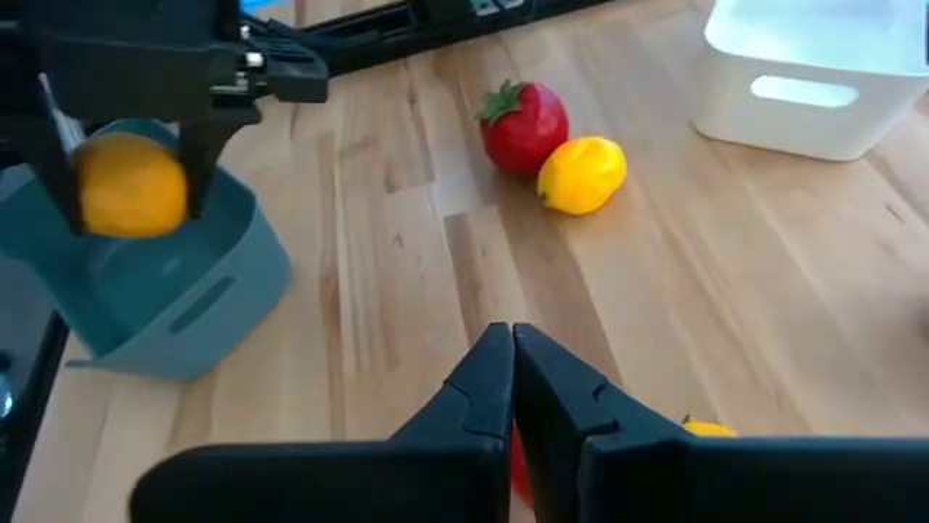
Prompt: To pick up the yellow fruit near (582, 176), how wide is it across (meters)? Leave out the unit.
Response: 0.064

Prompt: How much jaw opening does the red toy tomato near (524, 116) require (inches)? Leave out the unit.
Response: 2.5

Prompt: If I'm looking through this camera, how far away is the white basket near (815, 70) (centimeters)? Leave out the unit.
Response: 28.5

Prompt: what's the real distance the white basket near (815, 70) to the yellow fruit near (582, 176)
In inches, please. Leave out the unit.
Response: 5.9

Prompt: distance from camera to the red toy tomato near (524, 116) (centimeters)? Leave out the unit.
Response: 33.4

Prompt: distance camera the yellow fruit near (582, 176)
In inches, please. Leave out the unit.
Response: 12.7

